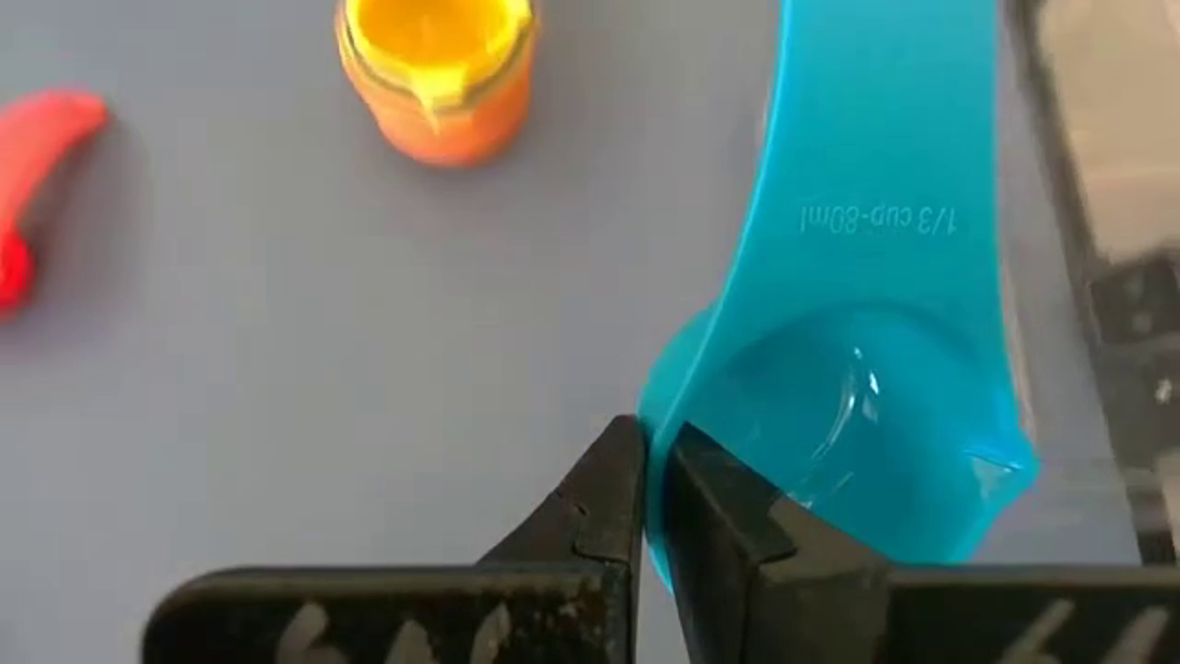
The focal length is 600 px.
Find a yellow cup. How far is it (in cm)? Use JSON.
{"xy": [437, 43], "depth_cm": 25.6}
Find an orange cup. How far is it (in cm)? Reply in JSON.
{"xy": [439, 118], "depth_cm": 25.0}
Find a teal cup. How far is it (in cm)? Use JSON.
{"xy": [867, 314], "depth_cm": 10.0}
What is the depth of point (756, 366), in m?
0.106
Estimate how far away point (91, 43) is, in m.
0.306
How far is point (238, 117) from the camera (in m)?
0.302
